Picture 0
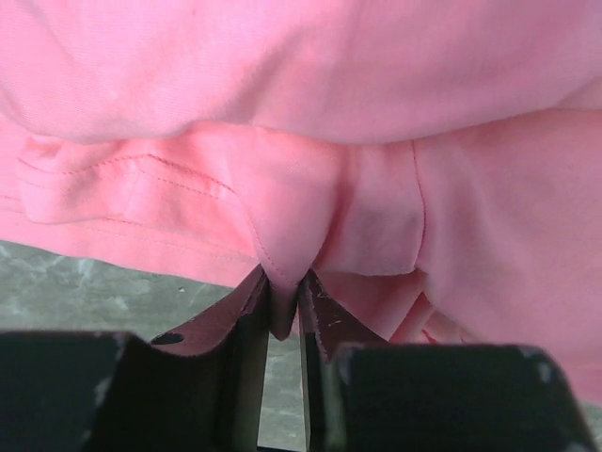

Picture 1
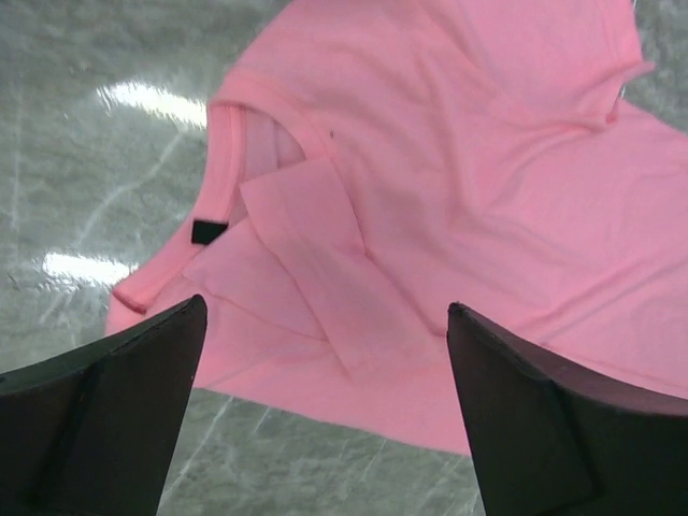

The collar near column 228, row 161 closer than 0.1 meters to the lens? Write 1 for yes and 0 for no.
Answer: 0
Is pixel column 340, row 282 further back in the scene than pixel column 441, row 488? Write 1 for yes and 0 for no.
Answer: 0
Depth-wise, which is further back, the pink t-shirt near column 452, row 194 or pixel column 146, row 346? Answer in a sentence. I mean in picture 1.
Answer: The pink t-shirt near column 452, row 194 is further.
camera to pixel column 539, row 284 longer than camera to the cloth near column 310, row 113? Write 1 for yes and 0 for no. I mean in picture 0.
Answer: 1
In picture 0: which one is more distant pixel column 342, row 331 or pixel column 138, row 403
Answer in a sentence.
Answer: Pixel column 342, row 331 is the more distant one.
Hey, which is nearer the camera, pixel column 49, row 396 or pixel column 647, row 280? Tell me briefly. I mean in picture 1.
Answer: Pixel column 49, row 396, it seems.
